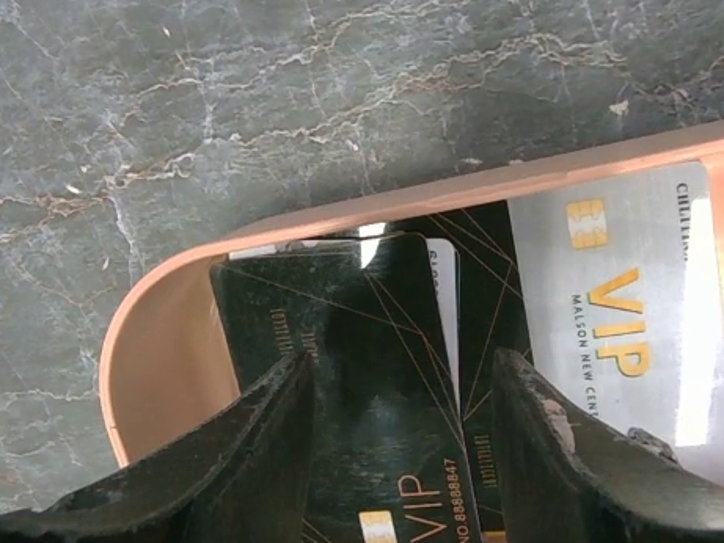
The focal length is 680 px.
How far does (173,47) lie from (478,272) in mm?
95

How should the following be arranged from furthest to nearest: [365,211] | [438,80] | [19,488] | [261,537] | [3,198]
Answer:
1. [19,488]
2. [3,198]
3. [438,80]
4. [365,211]
5. [261,537]

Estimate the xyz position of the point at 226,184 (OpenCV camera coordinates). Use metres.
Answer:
(-0.035, -0.023, 0.180)

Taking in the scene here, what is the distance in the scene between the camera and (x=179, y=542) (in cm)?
6.3

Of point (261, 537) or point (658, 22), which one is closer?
point (261, 537)

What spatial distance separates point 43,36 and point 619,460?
174 mm

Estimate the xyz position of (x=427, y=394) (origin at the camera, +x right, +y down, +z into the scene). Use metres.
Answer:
(0.016, 0.029, 0.160)

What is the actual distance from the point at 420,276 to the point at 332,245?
21 mm

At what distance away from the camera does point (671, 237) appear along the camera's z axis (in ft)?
0.49

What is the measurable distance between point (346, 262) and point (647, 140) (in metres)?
0.07

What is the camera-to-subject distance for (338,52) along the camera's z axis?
16.5cm

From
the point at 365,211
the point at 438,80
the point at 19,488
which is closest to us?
the point at 365,211

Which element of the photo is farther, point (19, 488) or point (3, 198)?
point (19, 488)

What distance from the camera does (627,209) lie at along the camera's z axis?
0.15m

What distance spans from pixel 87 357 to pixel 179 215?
0.06 meters

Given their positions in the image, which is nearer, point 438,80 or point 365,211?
point 365,211

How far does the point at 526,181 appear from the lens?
120 millimetres

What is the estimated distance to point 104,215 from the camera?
19.1 cm

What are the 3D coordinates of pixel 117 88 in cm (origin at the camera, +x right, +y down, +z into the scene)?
(-6.3, -4.7, 18.1)

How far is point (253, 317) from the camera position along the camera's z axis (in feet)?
0.54

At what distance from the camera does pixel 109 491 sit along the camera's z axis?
0.258ft

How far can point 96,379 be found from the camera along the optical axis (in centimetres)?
20.5

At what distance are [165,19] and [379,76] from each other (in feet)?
0.18
